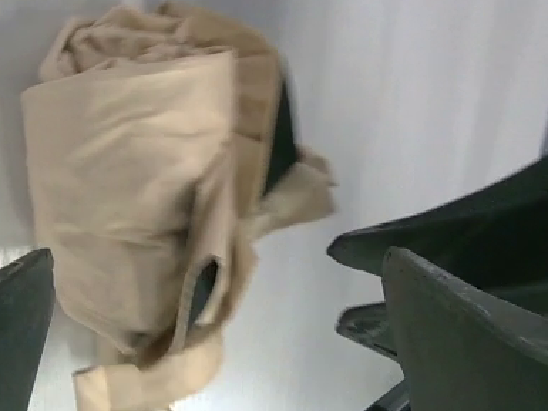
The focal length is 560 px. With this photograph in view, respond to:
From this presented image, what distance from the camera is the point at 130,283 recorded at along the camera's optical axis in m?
0.182

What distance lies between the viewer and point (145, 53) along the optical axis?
0.183 meters

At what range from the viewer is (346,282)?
40.7cm

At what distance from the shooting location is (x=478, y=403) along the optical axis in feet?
0.324

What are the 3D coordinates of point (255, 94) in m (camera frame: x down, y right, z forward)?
(-0.040, -0.007, 0.199)

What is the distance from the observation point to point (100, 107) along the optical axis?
0.161m

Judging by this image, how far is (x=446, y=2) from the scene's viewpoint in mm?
405

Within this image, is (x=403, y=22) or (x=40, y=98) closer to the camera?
(x=40, y=98)

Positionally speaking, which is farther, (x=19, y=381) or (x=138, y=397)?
(x=138, y=397)

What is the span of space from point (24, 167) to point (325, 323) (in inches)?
10.29

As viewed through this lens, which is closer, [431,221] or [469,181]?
[431,221]

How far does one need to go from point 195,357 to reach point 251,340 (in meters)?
0.123

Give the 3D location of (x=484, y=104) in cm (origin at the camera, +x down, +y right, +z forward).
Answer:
(-9.4, 19.2, 52.5)

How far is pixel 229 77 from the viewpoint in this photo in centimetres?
18.5

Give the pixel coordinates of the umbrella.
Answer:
(138, 225)

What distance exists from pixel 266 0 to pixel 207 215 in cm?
13.4

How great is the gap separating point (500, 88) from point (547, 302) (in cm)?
39.2

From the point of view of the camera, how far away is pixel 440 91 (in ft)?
1.450
